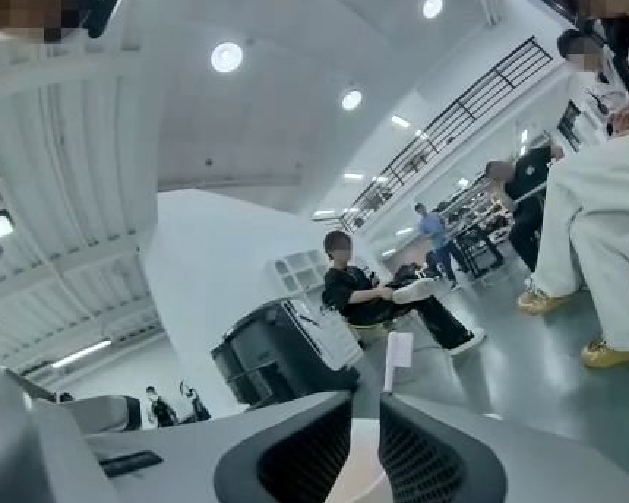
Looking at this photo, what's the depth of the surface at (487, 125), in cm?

378.1 cm

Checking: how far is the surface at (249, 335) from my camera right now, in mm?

1639 mm

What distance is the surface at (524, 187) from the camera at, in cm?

126.5 cm

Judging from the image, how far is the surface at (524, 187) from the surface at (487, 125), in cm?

411.9 cm

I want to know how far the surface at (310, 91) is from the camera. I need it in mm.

5008 mm

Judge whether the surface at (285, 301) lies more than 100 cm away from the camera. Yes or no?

yes

